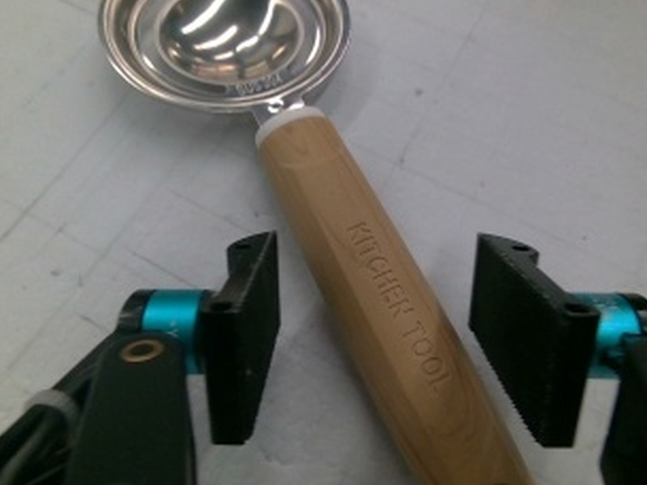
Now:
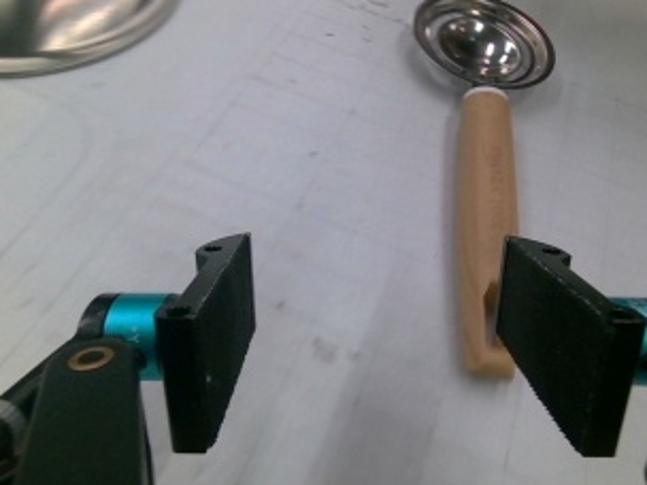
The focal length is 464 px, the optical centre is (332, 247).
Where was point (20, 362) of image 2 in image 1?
[49, 345]
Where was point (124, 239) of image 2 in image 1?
[178, 193]
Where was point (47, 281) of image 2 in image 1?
[85, 243]
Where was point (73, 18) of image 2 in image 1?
out of view
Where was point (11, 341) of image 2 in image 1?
[40, 317]
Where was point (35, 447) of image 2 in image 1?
on the gripper
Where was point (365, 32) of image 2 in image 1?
out of view
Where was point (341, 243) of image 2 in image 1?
[454, 212]
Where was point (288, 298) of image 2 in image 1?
hidden
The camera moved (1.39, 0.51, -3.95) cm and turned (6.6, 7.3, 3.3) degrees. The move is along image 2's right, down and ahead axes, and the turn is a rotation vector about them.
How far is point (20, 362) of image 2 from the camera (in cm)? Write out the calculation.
In image 1: (49, 345)
Lens distortion: small
Without the rotation = (49, 345) rotated by (-6.6, -7.3, -3.3) degrees = (-43, 435)
Shift in y = 435 - 362 = 73 px
Pixels from centre = 435 - 247 = 188 px
Depth = (focal length × move down - pixels from centre × move ahead) / shift = (464 × 0.51 - 188 × (-3.95)) / 73 = (236.64 - (-742.6)) / 73 = 979.24 / 73 = 13.4 cm
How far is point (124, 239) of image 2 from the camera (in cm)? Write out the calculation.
In image 1: (178, 193)
Lens distortion: small
Without the rotation = (178, 193) rotated by (-6.6, -7.3, -3.3) degrees = (109, 256)
Shift in y = 256 - 239 = 17 px
Pixels from centre = 256 - 247 = 9 px
Depth = (focal length × move down - pixels from centre × move ahead) / shift = (464 × 0.51 - 9 × (-3.95)) / 17 = (236.64 - (-35.55)) / 17 = 272.19 / 17 = 16.0 cm
